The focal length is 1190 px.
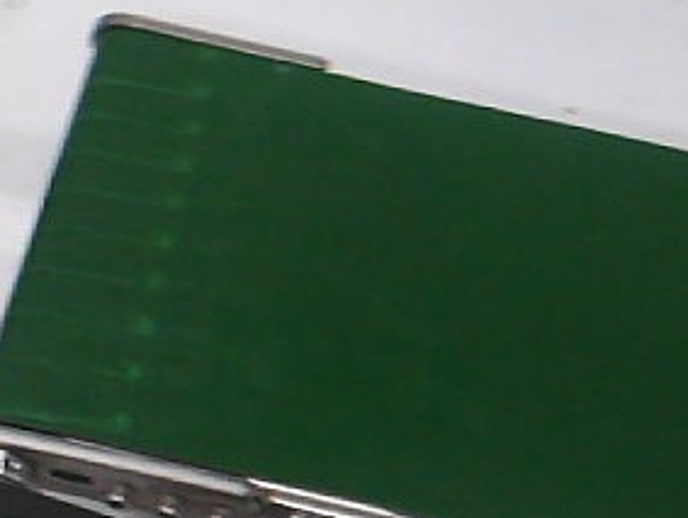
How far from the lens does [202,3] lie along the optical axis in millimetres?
501

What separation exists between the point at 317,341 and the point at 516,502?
0.235ft

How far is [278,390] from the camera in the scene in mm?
337

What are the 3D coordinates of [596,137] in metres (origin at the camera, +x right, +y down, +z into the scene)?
(0.086, -0.041, 0.406)

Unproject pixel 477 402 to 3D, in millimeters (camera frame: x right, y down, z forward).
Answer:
(38, 41, 346)

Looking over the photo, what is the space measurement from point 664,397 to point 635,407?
1.0cm

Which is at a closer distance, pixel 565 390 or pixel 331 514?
pixel 331 514

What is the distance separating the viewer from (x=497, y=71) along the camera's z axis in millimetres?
509

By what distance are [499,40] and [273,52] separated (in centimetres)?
15.3

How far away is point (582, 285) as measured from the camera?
1.227ft

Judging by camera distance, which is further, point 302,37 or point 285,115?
point 302,37

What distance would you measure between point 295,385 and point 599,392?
0.297 ft

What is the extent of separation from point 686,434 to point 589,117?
18.7 cm

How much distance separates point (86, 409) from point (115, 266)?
1.83 inches

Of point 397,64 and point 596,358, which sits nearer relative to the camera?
point 596,358

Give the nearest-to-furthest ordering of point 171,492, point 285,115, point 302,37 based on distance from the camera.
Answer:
point 171,492, point 285,115, point 302,37

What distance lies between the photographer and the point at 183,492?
32.0 cm

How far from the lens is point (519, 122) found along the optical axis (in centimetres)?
40.4

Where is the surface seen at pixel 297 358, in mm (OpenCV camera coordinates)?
(-13, 29, 343)

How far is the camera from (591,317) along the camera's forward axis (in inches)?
14.49

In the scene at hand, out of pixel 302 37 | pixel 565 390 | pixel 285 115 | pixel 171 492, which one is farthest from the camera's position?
pixel 302 37

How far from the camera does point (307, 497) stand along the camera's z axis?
1.058ft

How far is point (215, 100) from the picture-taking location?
387 mm
